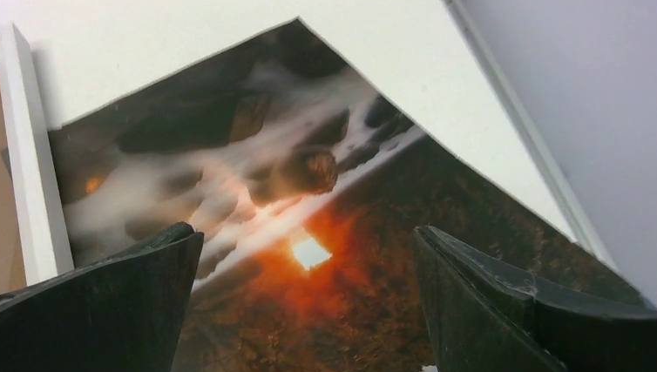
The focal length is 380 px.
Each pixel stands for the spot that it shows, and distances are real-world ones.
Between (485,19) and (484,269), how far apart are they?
0.43 m

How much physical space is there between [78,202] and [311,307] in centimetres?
19.1

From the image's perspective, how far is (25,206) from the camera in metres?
0.24

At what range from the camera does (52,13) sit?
0.38 meters

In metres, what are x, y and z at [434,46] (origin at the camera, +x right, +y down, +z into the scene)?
(0.109, -0.144, 0.396)

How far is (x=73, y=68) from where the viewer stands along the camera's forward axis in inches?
13.42

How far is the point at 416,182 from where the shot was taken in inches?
12.14

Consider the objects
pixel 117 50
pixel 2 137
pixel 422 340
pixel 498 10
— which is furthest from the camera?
pixel 498 10

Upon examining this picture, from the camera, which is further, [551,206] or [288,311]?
[551,206]

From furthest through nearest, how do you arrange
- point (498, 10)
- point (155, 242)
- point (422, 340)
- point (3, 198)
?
point (498, 10) > point (3, 198) > point (422, 340) > point (155, 242)

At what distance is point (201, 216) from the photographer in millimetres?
278

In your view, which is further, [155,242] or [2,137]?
[2,137]

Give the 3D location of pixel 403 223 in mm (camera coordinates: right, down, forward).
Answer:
(56, 28, 289)

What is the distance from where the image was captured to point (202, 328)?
23.9 centimetres

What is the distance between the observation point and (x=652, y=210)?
287 millimetres

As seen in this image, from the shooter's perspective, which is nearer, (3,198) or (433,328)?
(433,328)

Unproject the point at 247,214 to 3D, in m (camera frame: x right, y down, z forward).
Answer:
(-0.061, 0.022, 0.282)

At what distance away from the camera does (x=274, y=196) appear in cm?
29.2

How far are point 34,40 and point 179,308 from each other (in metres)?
0.38

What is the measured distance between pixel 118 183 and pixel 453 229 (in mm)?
259

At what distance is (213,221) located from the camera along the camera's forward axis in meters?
0.28

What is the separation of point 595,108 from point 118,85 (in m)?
0.41

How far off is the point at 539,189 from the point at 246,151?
242 mm
